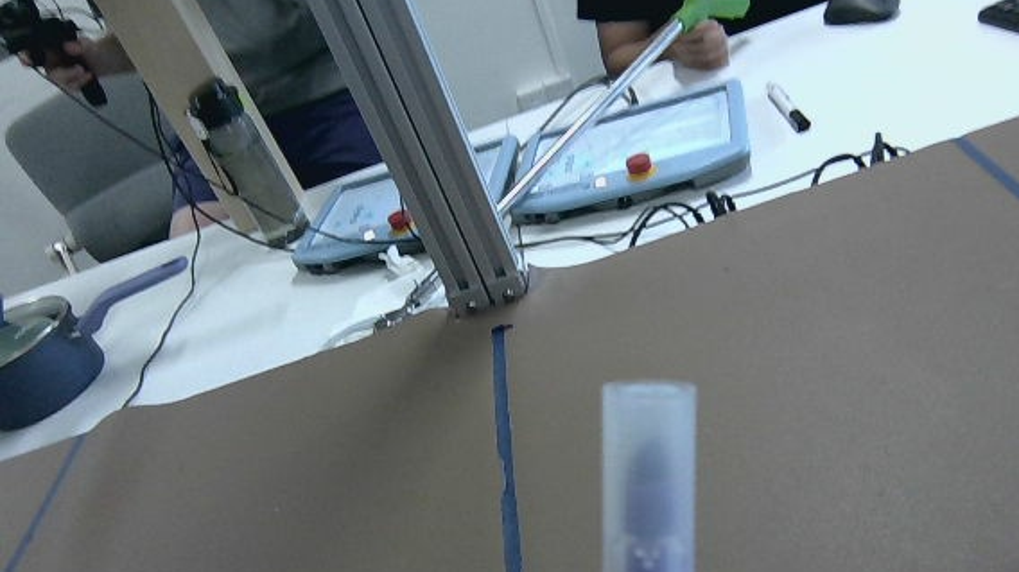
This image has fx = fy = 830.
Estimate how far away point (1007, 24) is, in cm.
103.9
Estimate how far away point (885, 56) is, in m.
1.089
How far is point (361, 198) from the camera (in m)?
1.192
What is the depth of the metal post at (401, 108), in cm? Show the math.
True size ≈ 6.2 cm
Edge pixels: (368, 124), (446, 87)
Size in the image = sqrt((446 - 368)^2 + (124 - 87)^2) = 86 px
Distance from the camera = focal length * true size / size in the image = 830 * 6.2 / 86 = 59.8 cm
